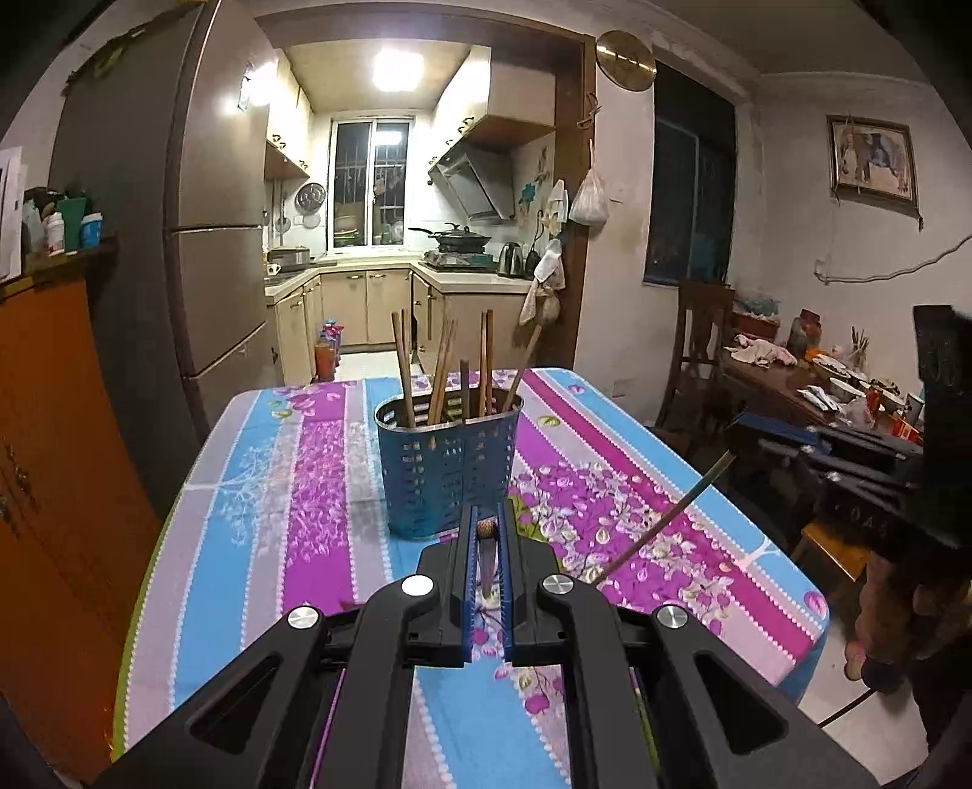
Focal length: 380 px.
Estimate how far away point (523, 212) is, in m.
2.020
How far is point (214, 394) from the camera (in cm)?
78.1
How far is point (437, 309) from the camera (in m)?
1.908
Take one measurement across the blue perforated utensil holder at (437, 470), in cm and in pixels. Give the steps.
True span: about 13.7 cm
Edge pixels: (382, 471), (513, 455)
Span in pixels = sqrt((513 - 382)^2 + (471 - 455)^2) = 132 px
